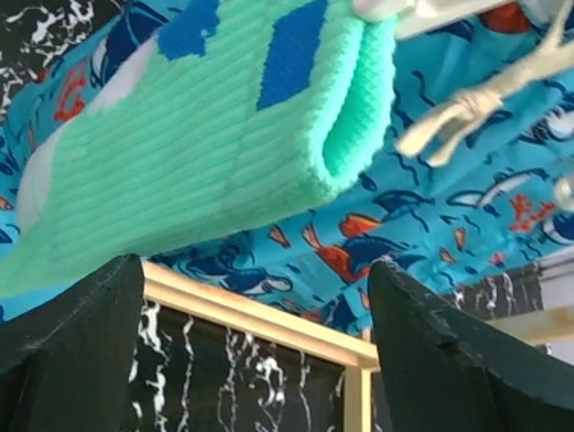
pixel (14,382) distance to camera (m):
0.073
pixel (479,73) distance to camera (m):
0.269
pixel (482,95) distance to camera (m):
0.265
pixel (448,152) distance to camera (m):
0.302
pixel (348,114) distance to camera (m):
0.127
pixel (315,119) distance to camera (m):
0.124
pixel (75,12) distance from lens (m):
0.533
